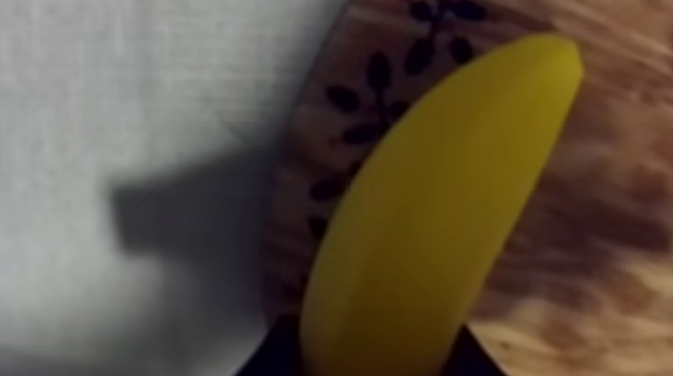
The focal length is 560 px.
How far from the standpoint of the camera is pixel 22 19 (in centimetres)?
12.9

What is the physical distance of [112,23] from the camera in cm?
12.8

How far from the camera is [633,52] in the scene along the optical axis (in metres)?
0.120

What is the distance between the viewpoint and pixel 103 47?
13.1cm

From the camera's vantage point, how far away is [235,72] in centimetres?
13.1

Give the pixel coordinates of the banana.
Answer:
[437, 239]

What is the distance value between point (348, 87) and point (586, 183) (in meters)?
0.067

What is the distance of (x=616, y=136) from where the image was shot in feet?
0.424

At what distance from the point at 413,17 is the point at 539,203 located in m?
0.059

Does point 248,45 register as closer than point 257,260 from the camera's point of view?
Yes

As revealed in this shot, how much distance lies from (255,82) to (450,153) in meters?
0.058

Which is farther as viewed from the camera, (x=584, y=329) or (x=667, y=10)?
(x=584, y=329)

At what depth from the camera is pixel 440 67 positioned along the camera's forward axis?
0.120 m

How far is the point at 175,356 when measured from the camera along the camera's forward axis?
16.6 centimetres

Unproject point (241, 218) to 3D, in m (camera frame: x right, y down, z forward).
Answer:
(-0.025, 0.008, 0.146)

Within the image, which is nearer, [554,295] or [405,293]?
[405,293]

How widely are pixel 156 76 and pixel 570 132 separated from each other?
10.4 cm

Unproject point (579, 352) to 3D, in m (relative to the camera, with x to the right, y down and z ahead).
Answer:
(0.074, 0.051, 0.154)
